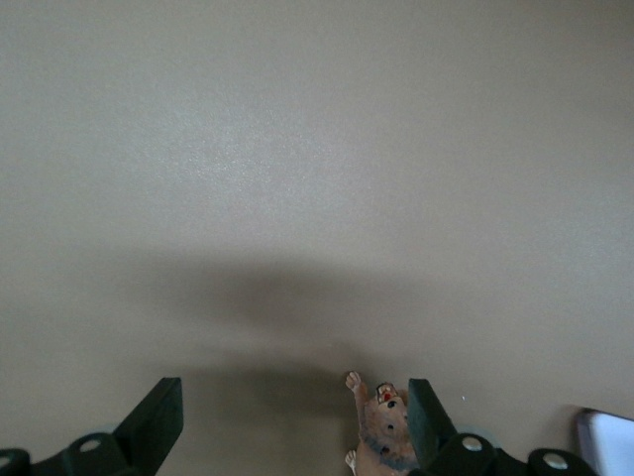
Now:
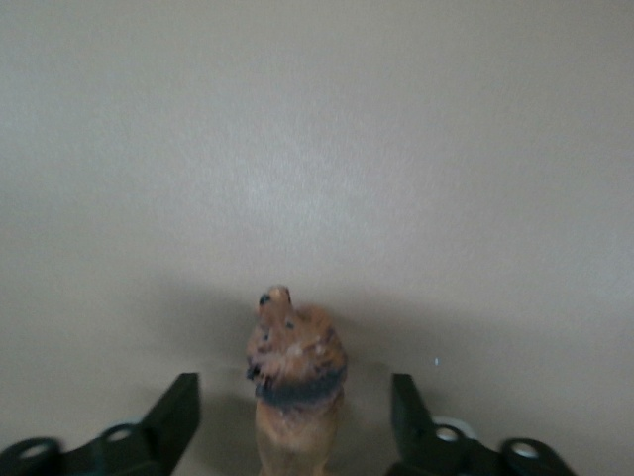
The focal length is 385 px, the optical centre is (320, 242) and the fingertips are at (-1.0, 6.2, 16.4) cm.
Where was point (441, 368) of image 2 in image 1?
[466, 402]
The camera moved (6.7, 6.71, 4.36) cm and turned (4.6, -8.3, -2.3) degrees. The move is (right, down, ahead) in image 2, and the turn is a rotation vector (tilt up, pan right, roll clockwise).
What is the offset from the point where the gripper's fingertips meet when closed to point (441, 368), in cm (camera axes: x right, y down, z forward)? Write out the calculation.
Same point in image 1: (466, 402)
Lens distortion: small
Without the rotation = (466, 402) rotated by (-4.6, 8.3, 2.3) degrees = (533, 460)
Disparity in x = 533 − 441 = 92 px
Pixels from centre = 533 − 320 = 213 px
Depth = (focal length × move right − pixels from centre × move ahead) ÷ disparity = (385 × 6.7 − 213 × 4.36) ÷ 92 = (2579.5 − 928.68) ÷ 92 = 1650.82 ÷ 92 = 17.9 cm
Right of the camera = (x − centre x) × depth ÷ focal length = (441 − 320) × 17.9 ÷ 385 = 5.6 cm
Down from the camera = (y − centre y) × depth ÷ focal length = (368 − 242) × 17.9 ÷ 385 = 5.9 cm
Offset = (right, down, depth) − fingertips = (5.6, 5.9, 17.9) − (-1.0, 6.2, 16.4) = (6.6, -0.3, 1.5) cm
If I closed now, would that point be between the fingertips? no
